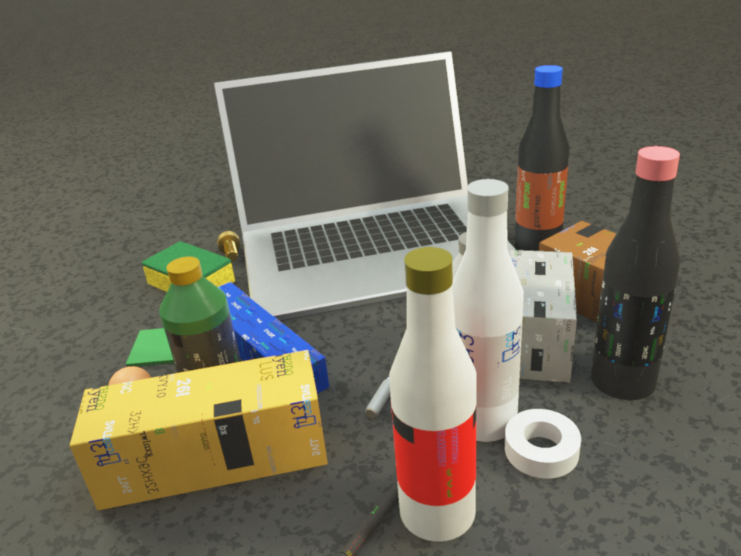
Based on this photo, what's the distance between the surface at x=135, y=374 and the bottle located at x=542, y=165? roughly 20.0 inches
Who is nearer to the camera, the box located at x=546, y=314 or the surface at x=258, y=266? the box located at x=546, y=314
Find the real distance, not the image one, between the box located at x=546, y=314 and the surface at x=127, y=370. roughly 15.9 inches
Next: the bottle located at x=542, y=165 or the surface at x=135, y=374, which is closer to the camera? the surface at x=135, y=374
